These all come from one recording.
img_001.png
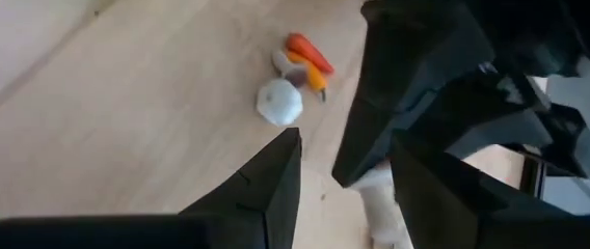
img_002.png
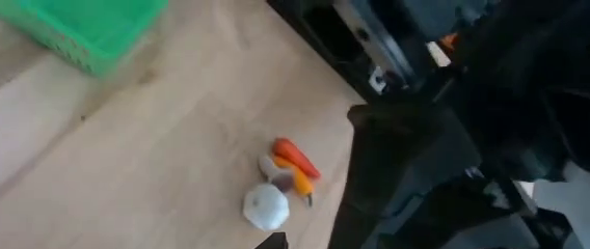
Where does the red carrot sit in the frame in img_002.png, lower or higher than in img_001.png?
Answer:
lower
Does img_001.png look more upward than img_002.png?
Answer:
no
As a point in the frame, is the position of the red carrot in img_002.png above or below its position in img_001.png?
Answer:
below
